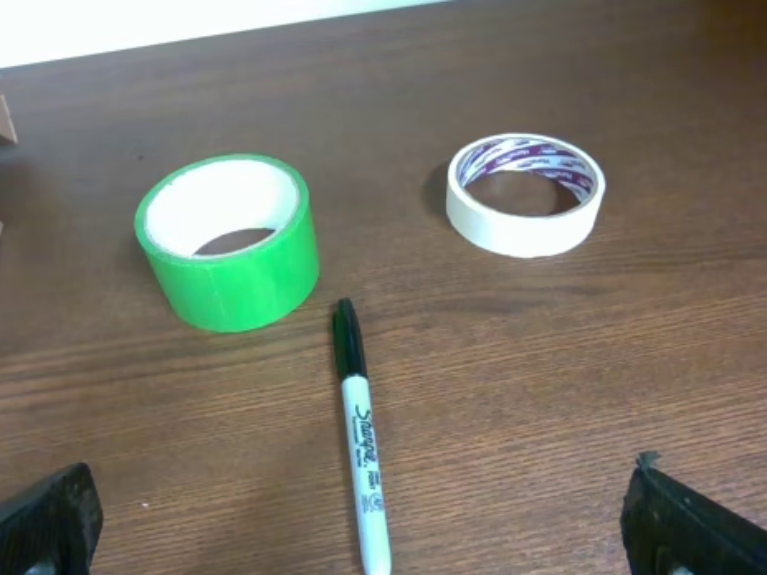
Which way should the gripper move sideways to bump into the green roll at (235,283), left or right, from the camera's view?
left
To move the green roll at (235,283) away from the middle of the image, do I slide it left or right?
left
